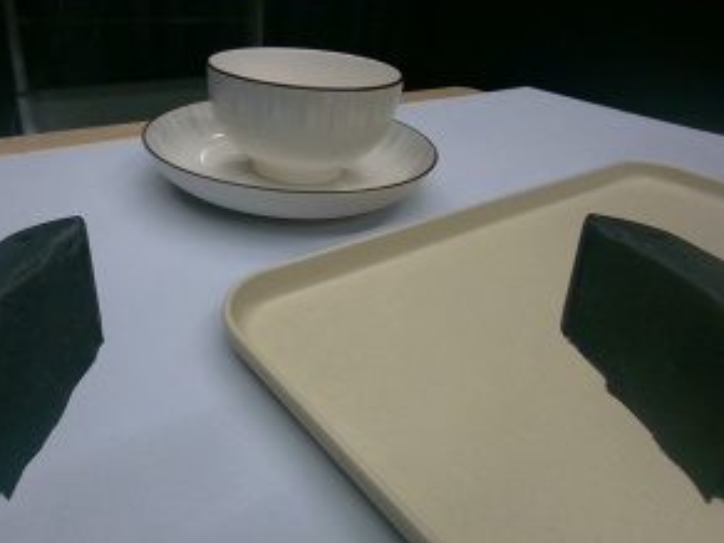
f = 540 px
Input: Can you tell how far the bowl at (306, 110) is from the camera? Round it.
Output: approximately 0.28 meters
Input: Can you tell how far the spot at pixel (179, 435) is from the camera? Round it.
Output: approximately 0.17 meters
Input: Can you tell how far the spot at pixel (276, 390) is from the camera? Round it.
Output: approximately 0.18 meters
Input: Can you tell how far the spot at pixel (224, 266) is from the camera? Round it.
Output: approximately 0.25 meters
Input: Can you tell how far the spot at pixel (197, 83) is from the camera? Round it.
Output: approximately 1.82 meters
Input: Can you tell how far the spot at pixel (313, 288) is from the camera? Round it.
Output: approximately 0.24 meters
